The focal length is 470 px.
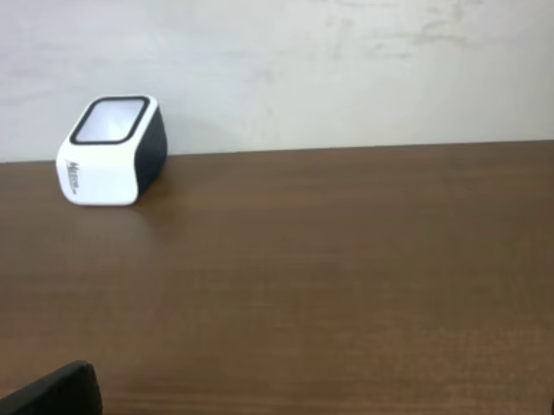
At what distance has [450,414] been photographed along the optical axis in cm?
26.0

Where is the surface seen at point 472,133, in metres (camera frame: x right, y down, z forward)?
(0.254, -0.097, 0.586)

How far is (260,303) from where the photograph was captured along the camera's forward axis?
36.6 centimetres

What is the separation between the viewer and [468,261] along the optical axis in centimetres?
38.1

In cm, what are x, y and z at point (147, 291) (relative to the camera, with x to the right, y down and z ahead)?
(-10.5, 7.0, 39.6)

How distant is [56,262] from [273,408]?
270 mm

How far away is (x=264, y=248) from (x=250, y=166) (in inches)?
7.40

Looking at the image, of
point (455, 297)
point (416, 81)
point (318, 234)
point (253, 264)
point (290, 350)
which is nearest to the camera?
point (290, 350)

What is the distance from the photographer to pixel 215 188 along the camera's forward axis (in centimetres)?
55.2

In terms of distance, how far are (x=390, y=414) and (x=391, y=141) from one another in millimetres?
408

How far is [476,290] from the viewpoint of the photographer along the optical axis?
0.35 meters

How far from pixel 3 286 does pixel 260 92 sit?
34.6 cm

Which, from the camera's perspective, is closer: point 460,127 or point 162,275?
point 162,275

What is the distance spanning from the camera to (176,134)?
2.096 feet

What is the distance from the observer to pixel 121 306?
1.257 feet

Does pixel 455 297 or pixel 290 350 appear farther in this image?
pixel 455 297

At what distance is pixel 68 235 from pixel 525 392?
0.43m

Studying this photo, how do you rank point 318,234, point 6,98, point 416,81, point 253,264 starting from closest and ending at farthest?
1. point 253,264
2. point 318,234
3. point 416,81
4. point 6,98

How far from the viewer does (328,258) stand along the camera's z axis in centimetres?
40.8

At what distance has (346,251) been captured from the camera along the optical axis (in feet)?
1.36

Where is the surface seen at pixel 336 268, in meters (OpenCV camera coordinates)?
(0.052, 0.052, 0.394)

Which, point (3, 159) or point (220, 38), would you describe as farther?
point (3, 159)

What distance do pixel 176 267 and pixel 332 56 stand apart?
0.31 metres
